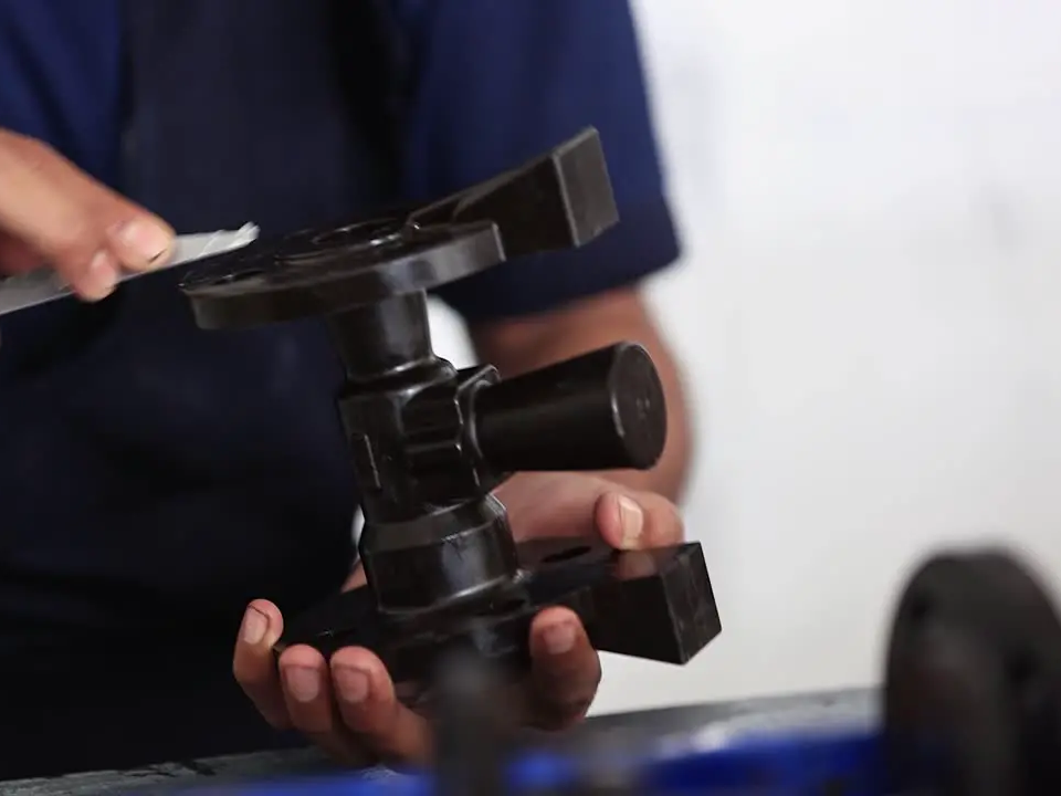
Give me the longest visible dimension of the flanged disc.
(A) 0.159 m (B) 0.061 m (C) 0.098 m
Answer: C
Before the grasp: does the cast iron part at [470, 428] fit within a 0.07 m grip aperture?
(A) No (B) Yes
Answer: A
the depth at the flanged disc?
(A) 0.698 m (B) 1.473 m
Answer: A
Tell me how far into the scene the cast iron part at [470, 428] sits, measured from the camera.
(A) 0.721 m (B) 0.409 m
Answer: A
